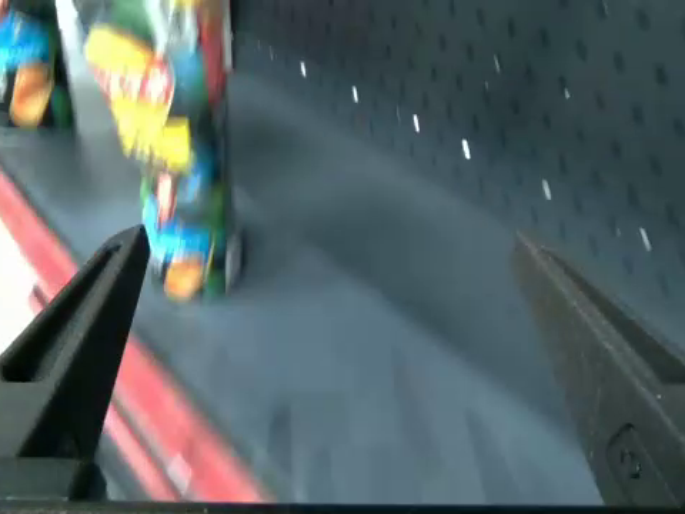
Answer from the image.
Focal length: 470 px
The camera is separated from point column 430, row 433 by 11.2 inches.
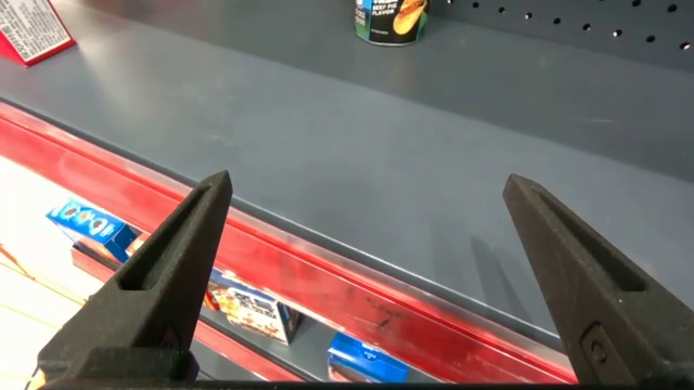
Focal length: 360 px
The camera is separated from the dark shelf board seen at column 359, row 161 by 9.0 inches.
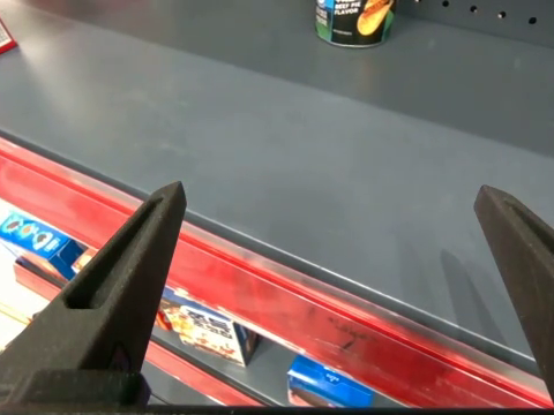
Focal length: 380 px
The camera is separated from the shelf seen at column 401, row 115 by 10.1 inches.
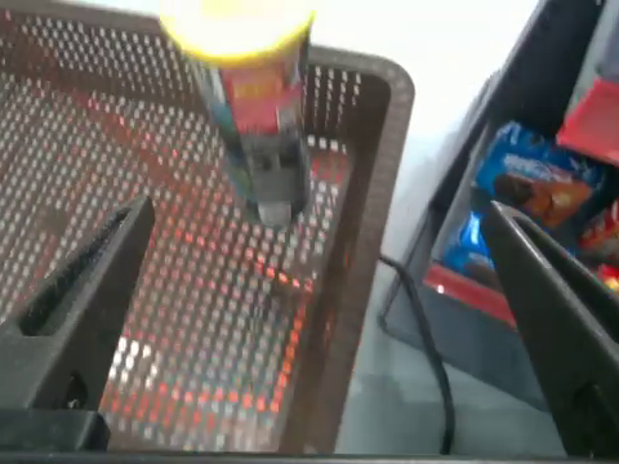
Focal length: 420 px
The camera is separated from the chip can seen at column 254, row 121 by 8.5 inches.
